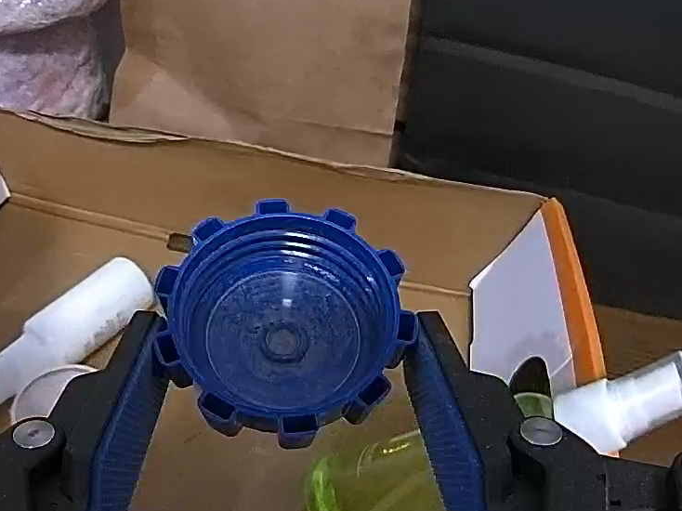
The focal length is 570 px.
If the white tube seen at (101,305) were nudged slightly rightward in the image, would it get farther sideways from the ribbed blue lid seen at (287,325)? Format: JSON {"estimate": "no"}
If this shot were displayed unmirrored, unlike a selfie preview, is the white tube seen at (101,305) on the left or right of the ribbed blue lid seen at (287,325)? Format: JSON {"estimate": "left"}
